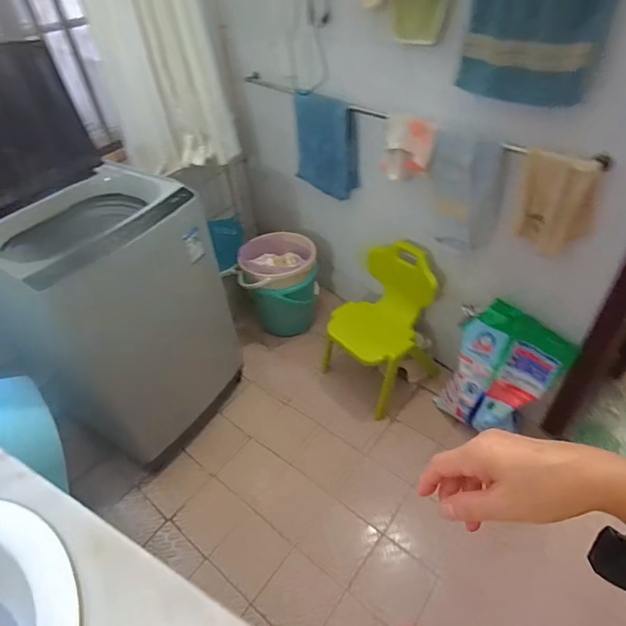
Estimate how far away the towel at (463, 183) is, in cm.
132.6
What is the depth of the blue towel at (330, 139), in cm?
167.0
